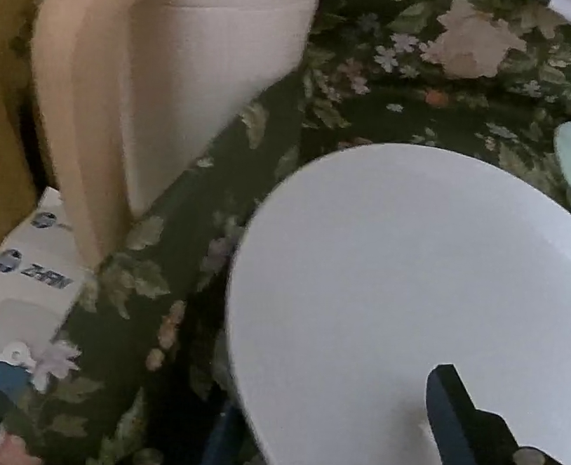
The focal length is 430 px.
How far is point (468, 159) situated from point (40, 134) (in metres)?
0.18

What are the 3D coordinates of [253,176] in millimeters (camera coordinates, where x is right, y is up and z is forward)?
(-10, 17, 132)

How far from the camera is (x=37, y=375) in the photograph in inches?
2.94

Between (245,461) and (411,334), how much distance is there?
0.234ft

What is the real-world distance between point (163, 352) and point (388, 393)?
71 millimetres

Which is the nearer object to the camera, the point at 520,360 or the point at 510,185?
the point at 520,360

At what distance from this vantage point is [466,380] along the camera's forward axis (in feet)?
0.44

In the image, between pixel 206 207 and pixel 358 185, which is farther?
pixel 358 185

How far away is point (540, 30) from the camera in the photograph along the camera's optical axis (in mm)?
215

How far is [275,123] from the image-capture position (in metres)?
0.13

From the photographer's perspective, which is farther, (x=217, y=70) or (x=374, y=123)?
(x=374, y=123)

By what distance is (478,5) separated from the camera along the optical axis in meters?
0.21

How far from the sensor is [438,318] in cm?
15.1

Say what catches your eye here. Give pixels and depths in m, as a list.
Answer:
- white jug [206,23]: 0.104 m

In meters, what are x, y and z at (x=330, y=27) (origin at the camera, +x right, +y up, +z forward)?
(0.023, 0.120, 0.230)

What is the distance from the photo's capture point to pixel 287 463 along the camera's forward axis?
91mm

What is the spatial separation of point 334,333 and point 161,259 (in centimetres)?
6.4

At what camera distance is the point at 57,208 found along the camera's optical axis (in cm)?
14.9
